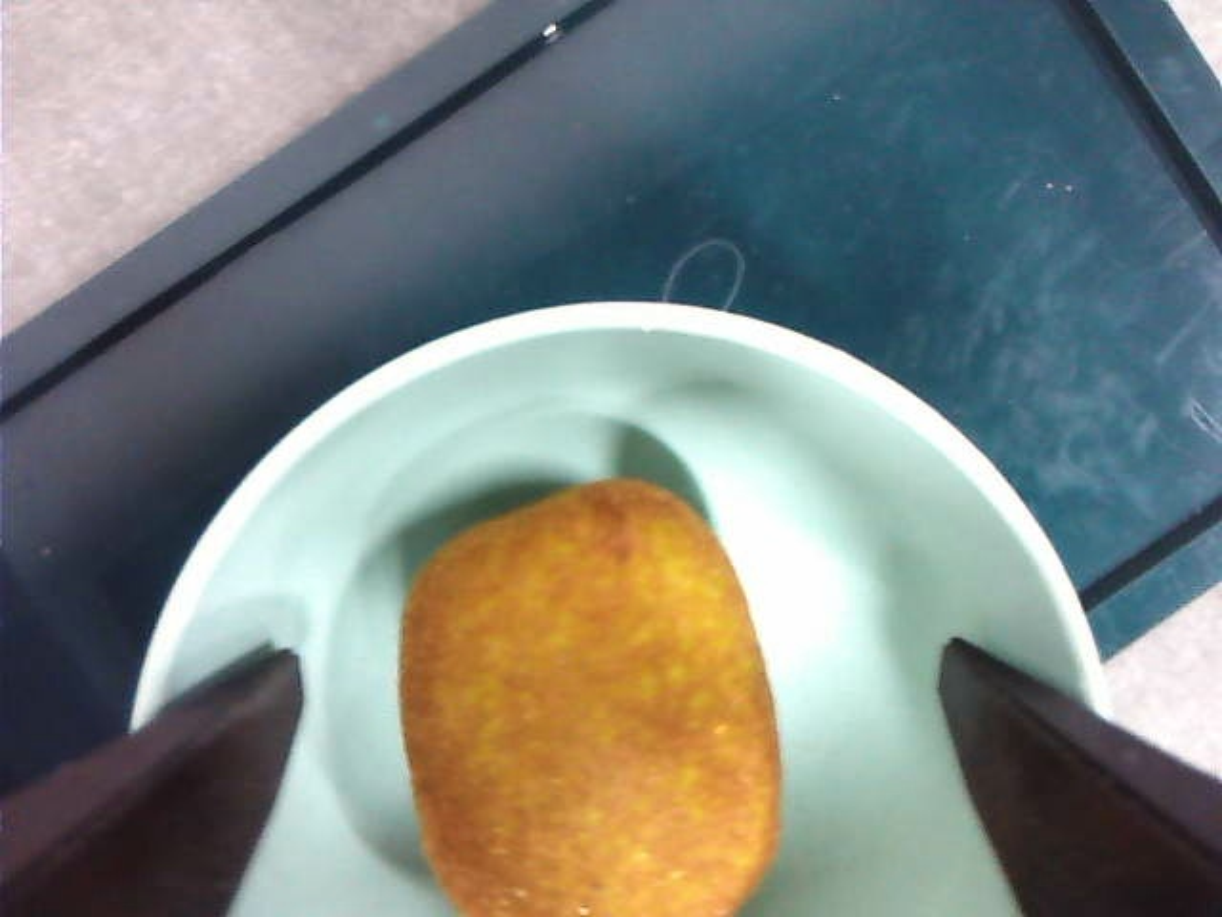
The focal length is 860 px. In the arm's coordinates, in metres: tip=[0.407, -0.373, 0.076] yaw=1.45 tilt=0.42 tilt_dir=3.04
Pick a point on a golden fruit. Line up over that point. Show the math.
Golden fruit: at (589, 698)
Spot straight below the gripper: (632, 667)
Error right in the picture ≈ -0.007 m
Error up in the picture ≈ -0.004 m
Picture right, in the arm's axes = (cos(yaw), sin(yaw)) = (cos(1.45), sin(1.45)) = (0.121, 0.993)
Picture up, in the arm's axes = (-sin(yaw), cos(yaw)) = (-0.993, 0.121)
Move = error right · picture right + error up · picture up = -0.007 · (0.121, 0.993) + (-0.004) · (-0.993, 0.121) = (0.003, -0.007) m
New position = tip + move = (0.407, -0.373) + (0.003, -0.007) = (0.410, -0.380) m
Distance to move = √(0.003² + (-0.007)²) = 0.008 m
Lined up before the move (within 0.02 m)? 0.008 < 0.02, so yes
